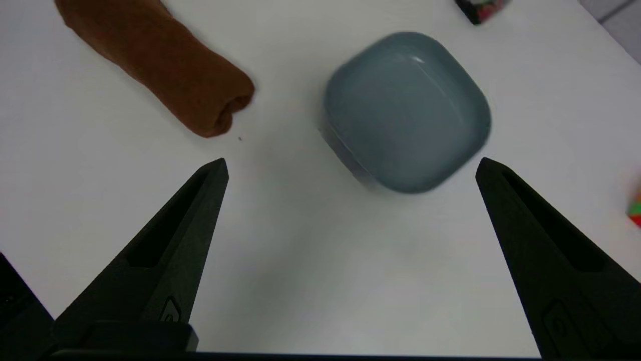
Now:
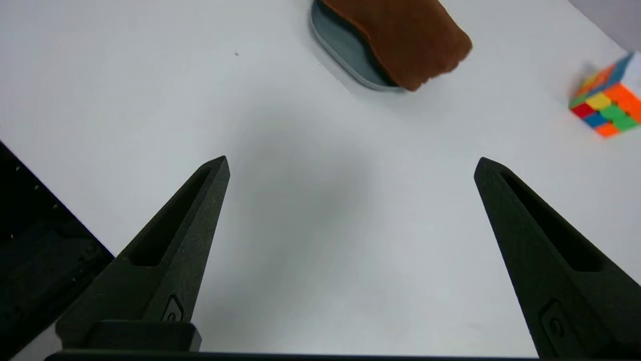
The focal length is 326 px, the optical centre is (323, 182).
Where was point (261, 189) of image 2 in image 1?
[259, 296]
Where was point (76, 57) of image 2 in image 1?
[74, 133]
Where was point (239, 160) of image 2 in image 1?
[238, 261]
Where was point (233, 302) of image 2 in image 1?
out of view
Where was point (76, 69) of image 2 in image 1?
[73, 148]
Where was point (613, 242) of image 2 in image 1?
out of view
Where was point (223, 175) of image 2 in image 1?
on the gripper
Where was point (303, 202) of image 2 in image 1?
[304, 314]
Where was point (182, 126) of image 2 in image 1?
hidden
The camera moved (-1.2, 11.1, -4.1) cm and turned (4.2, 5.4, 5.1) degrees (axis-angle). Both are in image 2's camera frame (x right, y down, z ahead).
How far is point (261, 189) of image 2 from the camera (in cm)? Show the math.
Match in image 1: (259, 296)
Lens distortion: small
Without the rotation = (259, 296) rotated by (-4.2, -5.4, -5.1) degrees = (236, 333)
Disparity in y = 333 - 189 = 144 px
Pixels from centre = 333 - 182 = 151 px
Depth = (focal length · move down - pixels from centre · move ahead) / disparity = (326 · 11.1 - 151 · (-4.1)) / 144 = (3618.6 - (-619.1)) / 144 = 4237.7 / 144 = 29.4 cm
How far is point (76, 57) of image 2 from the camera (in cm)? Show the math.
Match in image 1: (74, 133)
Lens distortion: small
Without the rotation = (74, 133) rotated by (-4.2, -5.4, -5.1) degrees = (21, 180)
Disparity in y = 180 - 57 = 123 px
Pixels from centre = 180 - 182 = -2 px
Depth = (focal length · move down - pixels from centre · move ahead) / disparity = (326 · 11.1 - (-2) · (-4.1)) / 123 = (3618.6 - 8.2) / 123 = 3610.4 / 123 = 29.4 cm
